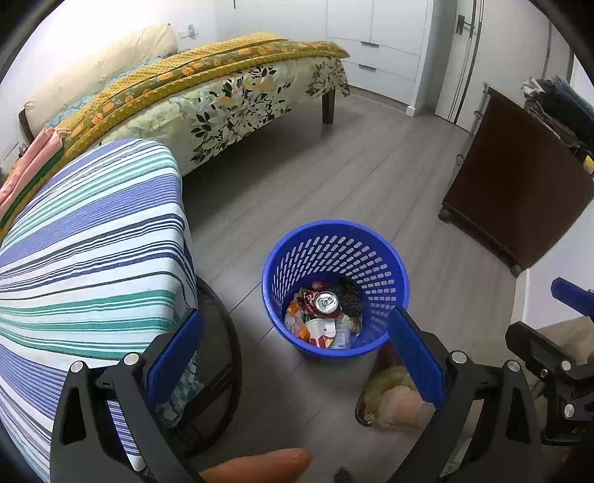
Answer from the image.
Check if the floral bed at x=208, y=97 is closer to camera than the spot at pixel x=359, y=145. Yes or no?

Yes.

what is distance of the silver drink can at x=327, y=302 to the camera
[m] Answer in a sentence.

Measured from the camera, the silver drink can at x=327, y=302 is 0.502 m away.

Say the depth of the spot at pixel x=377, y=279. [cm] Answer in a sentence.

Seen from the camera, the spot at pixel x=377, y=279 lies at a depth of 47.3 cm.

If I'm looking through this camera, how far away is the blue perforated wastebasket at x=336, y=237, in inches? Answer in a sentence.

The blue perforated wastebasket at x=336, y=237 is at a depth of 18.5 in.

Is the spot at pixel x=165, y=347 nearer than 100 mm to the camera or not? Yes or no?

Yes.

